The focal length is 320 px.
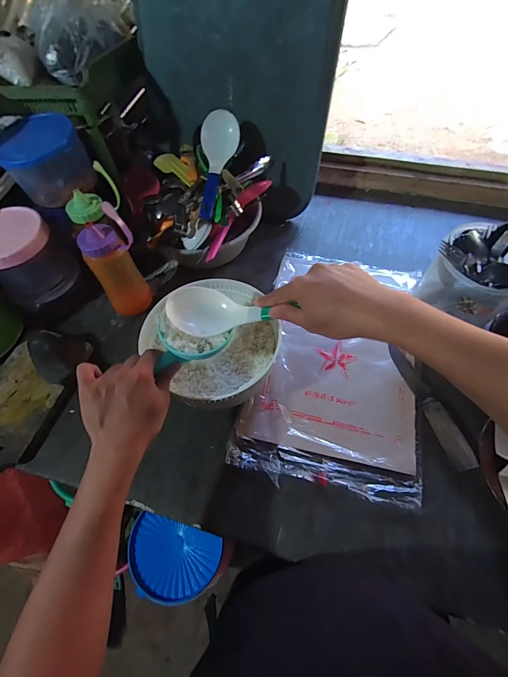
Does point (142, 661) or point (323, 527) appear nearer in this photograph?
point (323, 527)

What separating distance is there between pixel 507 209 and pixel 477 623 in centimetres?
80.8

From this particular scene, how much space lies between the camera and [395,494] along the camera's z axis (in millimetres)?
452

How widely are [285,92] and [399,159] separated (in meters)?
0.329

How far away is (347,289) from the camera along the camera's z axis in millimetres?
300

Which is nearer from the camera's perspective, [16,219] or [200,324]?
[200,324]

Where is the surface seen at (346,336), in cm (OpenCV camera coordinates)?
(8.9, -0.2, 30.9)

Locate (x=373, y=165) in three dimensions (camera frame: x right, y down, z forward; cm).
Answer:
(29.1, -41.8, 77.6)

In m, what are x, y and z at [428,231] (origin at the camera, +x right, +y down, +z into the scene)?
(0.389, -0.239, 0.715)

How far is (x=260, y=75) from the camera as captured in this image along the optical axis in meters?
0.591

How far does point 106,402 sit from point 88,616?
0.617 ft

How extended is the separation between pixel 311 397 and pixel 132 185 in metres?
0.560

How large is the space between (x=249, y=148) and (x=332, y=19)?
23.6cm

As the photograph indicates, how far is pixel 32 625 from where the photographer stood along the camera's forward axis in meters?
0.266

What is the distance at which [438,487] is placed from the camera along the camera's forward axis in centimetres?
45.8

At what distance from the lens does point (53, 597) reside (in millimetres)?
275

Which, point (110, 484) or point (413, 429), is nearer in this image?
point (110, 484)

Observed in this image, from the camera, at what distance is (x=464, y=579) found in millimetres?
402

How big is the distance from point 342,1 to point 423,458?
72.9 centimetres

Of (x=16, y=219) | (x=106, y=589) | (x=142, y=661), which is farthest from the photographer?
(x=142, y=661)

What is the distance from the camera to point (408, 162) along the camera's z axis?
75.4 cm

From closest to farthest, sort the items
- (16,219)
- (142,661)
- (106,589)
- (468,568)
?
(106,589)
(468,568)
(16,219)
(142,661)

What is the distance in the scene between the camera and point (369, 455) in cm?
47.7
